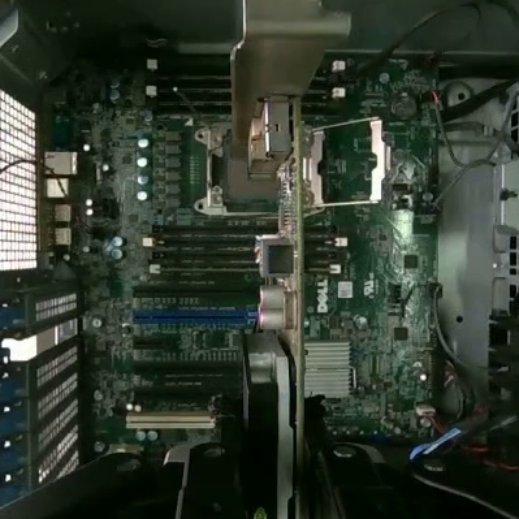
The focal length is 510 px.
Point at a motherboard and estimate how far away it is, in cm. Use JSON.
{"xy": [147, 224], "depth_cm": 40.5}
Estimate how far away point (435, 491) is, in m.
0.095
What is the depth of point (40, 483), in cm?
31.7
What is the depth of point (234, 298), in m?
0.406
